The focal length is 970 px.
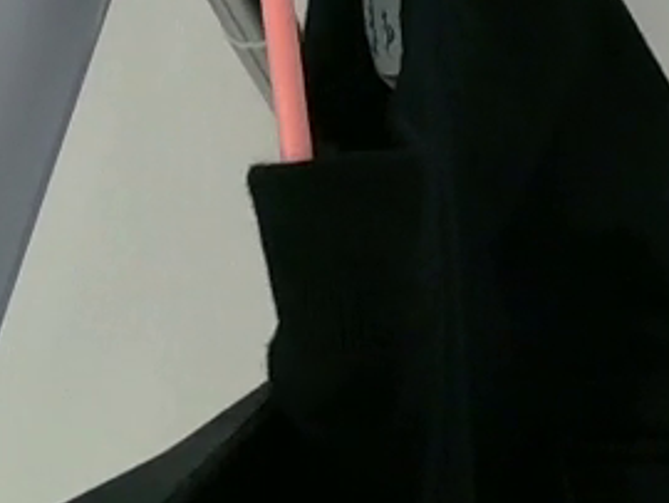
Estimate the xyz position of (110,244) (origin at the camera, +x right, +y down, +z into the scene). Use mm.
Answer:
(-133, -4, 618)

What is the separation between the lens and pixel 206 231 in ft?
1.968

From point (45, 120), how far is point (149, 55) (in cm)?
8.6

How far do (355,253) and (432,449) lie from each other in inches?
1.17

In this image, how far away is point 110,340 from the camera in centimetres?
59.2

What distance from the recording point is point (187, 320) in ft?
1.906

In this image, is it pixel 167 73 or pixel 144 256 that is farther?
pixel 167 73

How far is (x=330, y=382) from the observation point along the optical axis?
12.5cm

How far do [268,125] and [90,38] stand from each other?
18.5cm

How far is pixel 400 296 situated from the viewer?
0.122 meters

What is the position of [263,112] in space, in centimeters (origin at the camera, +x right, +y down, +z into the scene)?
(-4.2, -8.6, 62.1)

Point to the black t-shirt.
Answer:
(499, 147)

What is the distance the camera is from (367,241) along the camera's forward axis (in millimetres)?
120

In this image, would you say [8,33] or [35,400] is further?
[8,33]

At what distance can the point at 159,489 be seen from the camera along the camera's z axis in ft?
0.332

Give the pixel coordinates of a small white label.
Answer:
[380,23]

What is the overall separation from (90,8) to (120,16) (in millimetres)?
50

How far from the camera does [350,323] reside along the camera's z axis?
0.123 m
